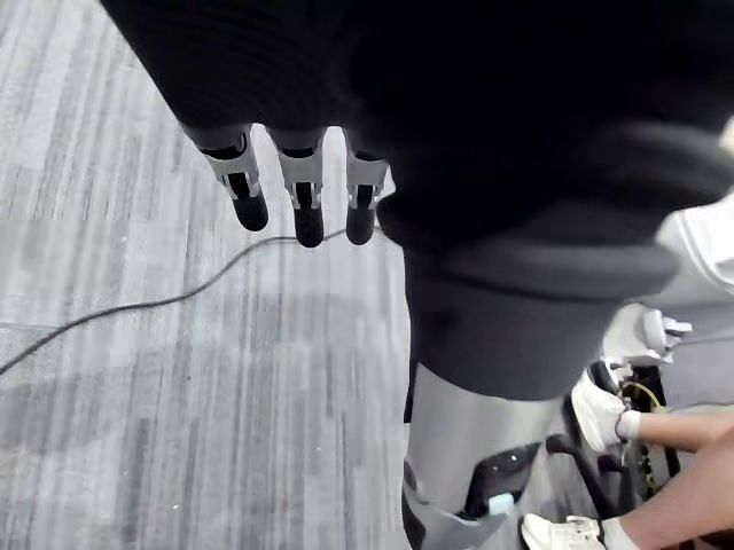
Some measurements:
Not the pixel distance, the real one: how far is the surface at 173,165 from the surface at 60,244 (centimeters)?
20 cm.
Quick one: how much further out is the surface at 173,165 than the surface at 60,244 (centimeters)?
11 cm.
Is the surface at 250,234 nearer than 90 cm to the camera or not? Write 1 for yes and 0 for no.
1
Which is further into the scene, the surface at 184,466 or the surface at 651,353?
The surface at 651,353.
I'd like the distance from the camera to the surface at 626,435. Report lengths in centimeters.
95 cm.
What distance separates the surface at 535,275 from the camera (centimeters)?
5 cm.
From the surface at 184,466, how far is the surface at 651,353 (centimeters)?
140 cm.
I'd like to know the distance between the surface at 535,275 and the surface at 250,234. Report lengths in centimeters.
63 cm.
